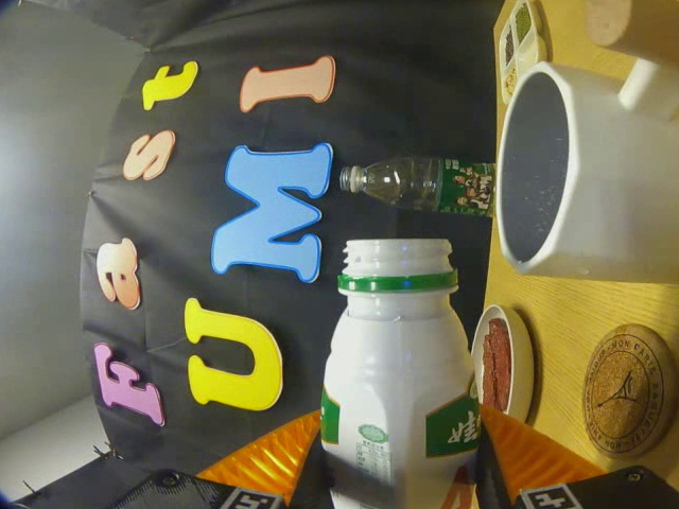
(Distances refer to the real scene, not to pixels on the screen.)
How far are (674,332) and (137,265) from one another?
1088 millimetres

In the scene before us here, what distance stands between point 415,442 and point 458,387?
0.96 inches

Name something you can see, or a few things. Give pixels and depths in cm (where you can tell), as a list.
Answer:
- white plastic bottle [397, 405]: 9.1 cm
- round cork coaster [630, 389]: 11.9 cm
- clear water bottle [418, 182]
- small divided tray [521, 45]: 35.3 cm
- white mug [630, 193]: 6.4 cm

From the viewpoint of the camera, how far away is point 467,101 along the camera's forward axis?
67.9cm

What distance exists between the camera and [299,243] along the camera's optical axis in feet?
2.52

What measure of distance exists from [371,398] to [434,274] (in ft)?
0.15

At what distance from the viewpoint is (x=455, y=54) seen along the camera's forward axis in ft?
2.23

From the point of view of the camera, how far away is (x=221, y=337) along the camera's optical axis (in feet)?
2.66

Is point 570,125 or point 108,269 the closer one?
point 570,125

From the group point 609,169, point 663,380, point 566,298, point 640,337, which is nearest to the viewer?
point 609,169

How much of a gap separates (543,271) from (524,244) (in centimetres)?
1.8

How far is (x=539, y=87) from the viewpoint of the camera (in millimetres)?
88

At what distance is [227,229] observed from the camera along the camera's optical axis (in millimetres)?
814

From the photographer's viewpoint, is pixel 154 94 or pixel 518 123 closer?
pixel 518 123

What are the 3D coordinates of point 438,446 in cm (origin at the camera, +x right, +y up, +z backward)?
(2.8, -6.9, -8.9)

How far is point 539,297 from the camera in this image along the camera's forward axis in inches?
11.94

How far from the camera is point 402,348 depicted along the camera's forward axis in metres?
0.10

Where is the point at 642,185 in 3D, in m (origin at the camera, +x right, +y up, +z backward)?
(0.075, 0.022, -0.062)
